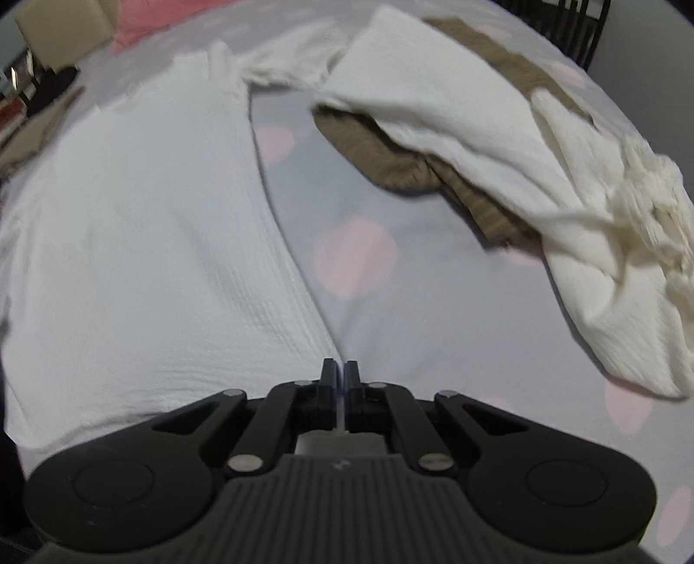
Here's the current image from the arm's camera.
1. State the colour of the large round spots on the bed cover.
The spots are pale pink.
2. Depth reading at the cream garment at column 498, row 143 in cm? Roughly is fine.
23 centimetres.
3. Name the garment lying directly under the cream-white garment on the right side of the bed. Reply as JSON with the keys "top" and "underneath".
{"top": "cream-white garment", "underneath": "brown garment"}
4. Now find how far the white shirt at column 152, row 226 is from the cream garment at column 498, row 143. (in cm) Roughly is fine.
35 centimetres.
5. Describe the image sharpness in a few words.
Slightly soft and grainy
6. camera to the white shirt at column 152, row 226 distance pls
(in cm) Roughly is fine.
30 centimetres.
